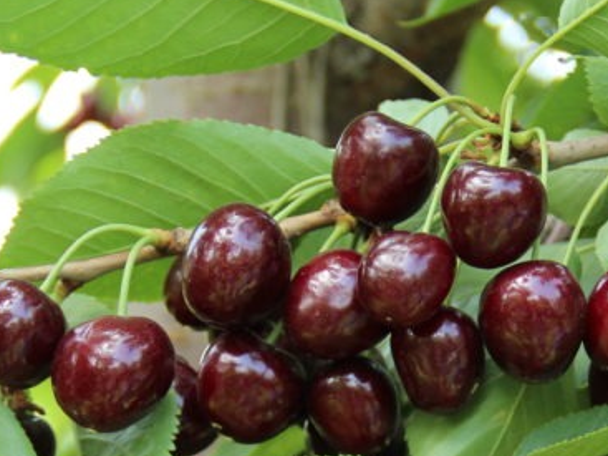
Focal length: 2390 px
Q: how wide the cherry seen at (113, 372) is?
A: Approximately 2.5 cm
Q: What's the minimum gripper opening that fits around the dark red cherry seen at (534, 320)?
A: Approximately 2.4 cm
Q: Looking at this photo, what's the depth of the cherry seen at (113, 372)?
A: Approximately 46.8 cm
